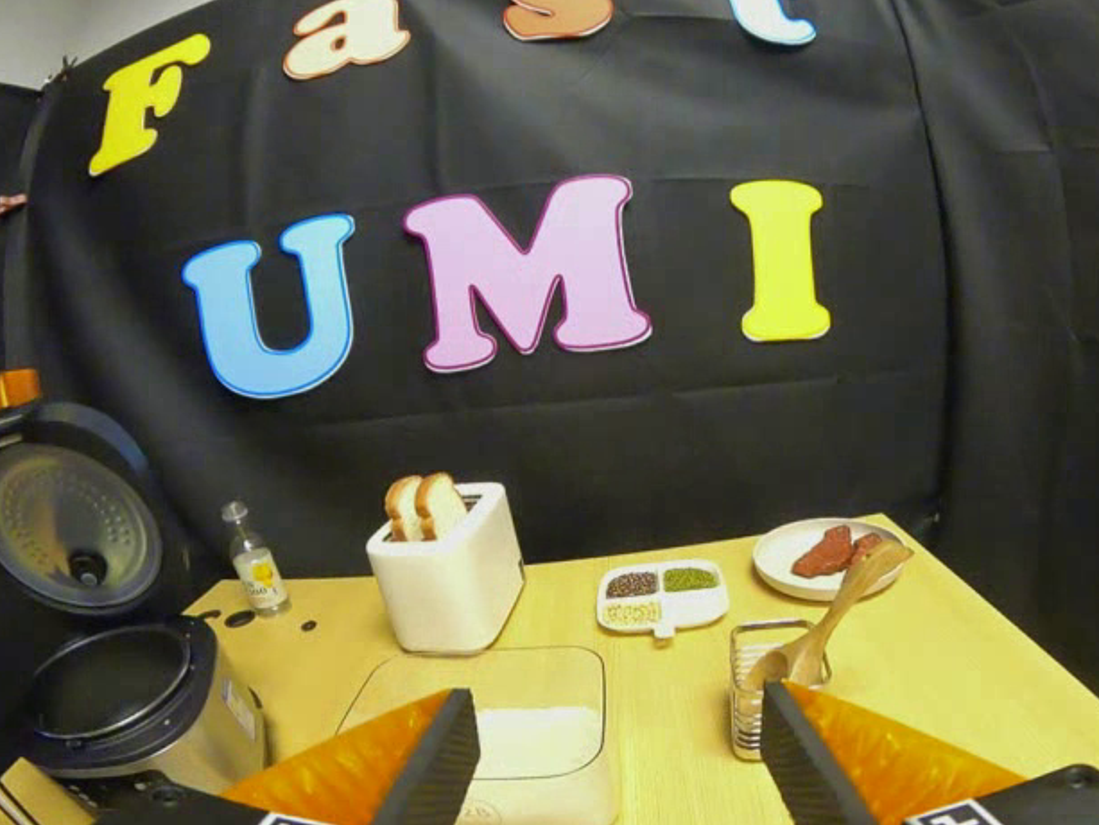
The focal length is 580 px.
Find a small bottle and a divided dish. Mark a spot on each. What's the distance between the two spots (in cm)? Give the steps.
Small bottle: at (251, 562), depth ≈ 69.6 cm
Divided dish: at (664, 596), depth ≈ 68.0 cm
Difference in the image plane ≈ 58.5 cm
Depth difference = 69.6 - 68.0 = 1.6 cm
Total distance = √(difference in the image plane² + depth difference²) = √(58.5² + 1.6²) = 58.5 cm
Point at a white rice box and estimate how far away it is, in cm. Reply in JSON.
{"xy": [536, 759], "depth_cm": 41.8}
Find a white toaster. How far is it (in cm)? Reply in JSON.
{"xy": [443, 581], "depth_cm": 58.7}
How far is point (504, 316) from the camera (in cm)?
85.1
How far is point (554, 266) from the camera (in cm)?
84.8
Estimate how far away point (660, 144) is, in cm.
83.6
